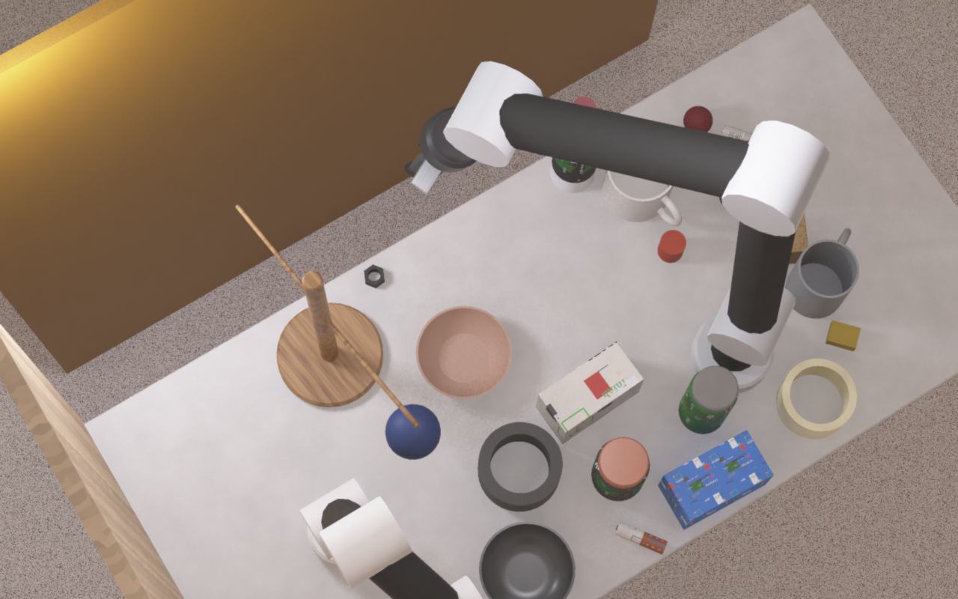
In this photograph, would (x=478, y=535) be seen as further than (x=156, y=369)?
No

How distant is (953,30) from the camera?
3.391 m

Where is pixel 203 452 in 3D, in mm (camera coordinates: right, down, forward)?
(-354, 196, 2439)

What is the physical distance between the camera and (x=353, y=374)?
2456mm

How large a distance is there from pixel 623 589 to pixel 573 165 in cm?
93.3

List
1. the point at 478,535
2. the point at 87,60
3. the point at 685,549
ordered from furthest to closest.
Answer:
the point at 685,549, the point at 478,535, the point at 87,60

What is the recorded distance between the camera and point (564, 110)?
200.4 cm

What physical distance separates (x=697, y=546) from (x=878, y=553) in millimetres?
297

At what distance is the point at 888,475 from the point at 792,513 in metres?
0.176

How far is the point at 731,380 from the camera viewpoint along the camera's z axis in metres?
2.335

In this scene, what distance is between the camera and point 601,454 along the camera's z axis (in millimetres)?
2350

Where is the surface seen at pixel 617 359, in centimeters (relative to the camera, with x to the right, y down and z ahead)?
(17.5, 7.5, 240.6)

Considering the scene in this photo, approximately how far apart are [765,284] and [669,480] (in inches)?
14.47

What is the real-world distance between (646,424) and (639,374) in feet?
0.295

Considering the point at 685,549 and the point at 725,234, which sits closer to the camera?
the point at 725,234

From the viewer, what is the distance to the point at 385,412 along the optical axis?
2457 mm

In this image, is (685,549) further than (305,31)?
Yes

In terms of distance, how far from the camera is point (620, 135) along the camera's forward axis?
1956 mm

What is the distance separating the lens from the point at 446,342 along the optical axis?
8.137ft

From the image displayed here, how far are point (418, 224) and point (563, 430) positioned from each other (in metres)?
0.958

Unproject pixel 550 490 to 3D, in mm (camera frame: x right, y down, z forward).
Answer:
(90, 240, 2384)

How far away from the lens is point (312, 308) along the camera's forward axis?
2221 mm

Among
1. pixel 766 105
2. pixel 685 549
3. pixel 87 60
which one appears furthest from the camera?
pixel 685 549
